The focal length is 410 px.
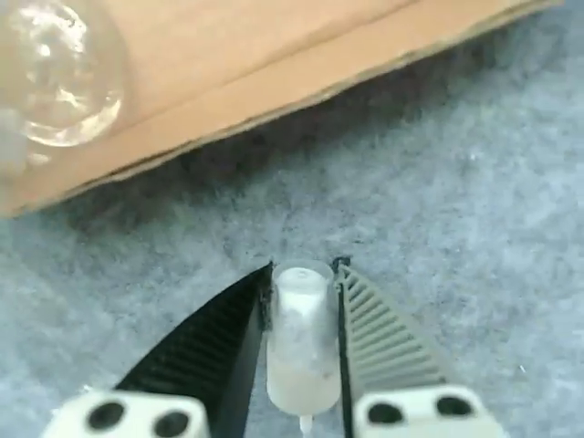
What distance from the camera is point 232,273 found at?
0.412 ft

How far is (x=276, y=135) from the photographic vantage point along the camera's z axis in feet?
0.347

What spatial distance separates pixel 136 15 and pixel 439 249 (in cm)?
9.8

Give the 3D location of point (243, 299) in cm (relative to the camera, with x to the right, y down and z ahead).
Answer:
(-1.4, 2.3, 11.6)

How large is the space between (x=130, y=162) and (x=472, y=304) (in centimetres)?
10.4

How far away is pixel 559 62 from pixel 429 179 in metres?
0.038

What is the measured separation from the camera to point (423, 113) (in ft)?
0.328

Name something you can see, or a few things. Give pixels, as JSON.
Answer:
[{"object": "cardboard box", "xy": [273, 74]}]

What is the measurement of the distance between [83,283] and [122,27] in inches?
3.12

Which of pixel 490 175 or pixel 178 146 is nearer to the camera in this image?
pixel 178 146

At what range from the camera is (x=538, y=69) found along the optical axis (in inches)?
3.69

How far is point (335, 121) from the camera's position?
0.103 m

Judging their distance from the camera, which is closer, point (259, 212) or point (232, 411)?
point (232, 411)

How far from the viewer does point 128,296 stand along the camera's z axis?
13.3 centimetres

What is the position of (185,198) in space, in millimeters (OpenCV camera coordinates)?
(-30, -6, 116)

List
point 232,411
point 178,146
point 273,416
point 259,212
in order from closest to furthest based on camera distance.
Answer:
1. point 178,146
2. point 232,411
3. point 259,212
4. point 273,416

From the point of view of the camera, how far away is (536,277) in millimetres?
118

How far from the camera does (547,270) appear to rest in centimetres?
11.7
